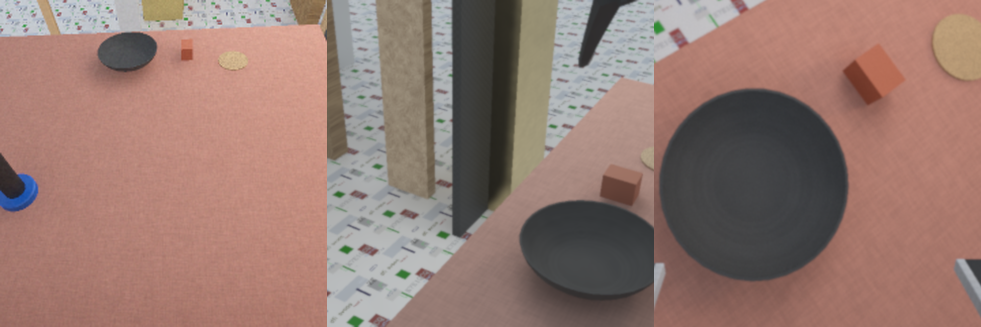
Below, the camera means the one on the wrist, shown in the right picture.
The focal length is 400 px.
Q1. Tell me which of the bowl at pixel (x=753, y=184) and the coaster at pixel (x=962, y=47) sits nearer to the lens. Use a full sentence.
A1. The bowl at pixel (x=753, y=184) and the coaster at pixel (x=962, y=47) differ in depth, and the closer of them is the bowl.

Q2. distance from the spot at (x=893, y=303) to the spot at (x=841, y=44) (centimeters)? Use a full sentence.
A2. The direct distance between the spot at (x=893, y=303) and the spot at (x=841, y=44) works out to 29.8 centimeters.

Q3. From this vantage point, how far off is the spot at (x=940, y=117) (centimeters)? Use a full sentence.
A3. The spot at (x=940, y=117) is at a depth of 50.5 centimeters.

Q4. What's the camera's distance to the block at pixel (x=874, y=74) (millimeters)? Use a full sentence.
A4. The block at pixel (x=874, y=74) appears at a camera distance of 439 millimeters.

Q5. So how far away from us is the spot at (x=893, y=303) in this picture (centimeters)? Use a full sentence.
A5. The distance from the camera to the spot at (x=893, y=303) is 46.4 centimeters.

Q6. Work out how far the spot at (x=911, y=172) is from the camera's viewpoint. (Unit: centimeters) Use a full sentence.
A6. The distance from the camera to the spot at (x=911, y=172) is 48.6 centimeters.

